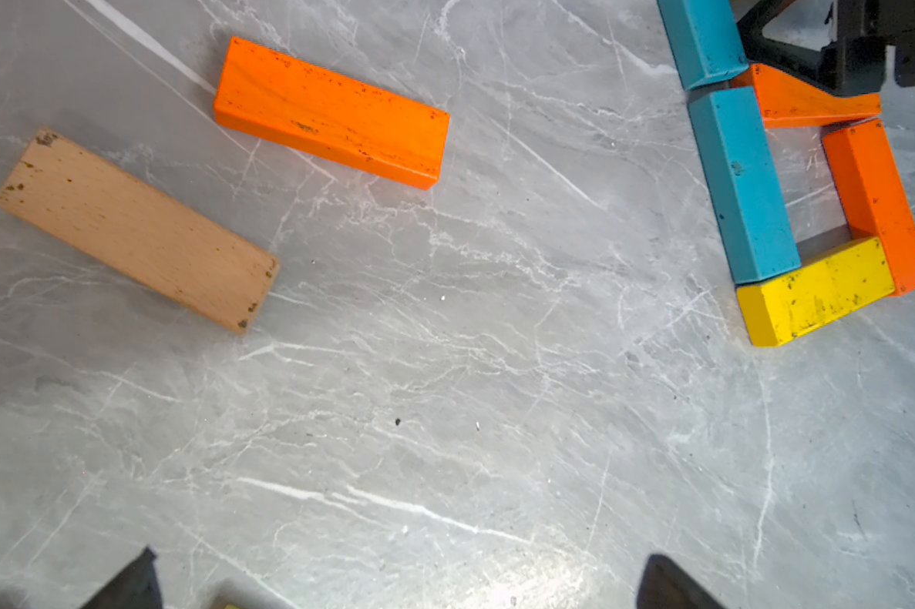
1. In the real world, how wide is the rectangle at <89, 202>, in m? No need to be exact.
0.03
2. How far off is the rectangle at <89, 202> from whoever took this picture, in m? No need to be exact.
0.17
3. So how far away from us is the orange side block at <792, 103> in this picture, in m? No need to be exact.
0.27
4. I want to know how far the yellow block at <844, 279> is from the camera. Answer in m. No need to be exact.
0.26
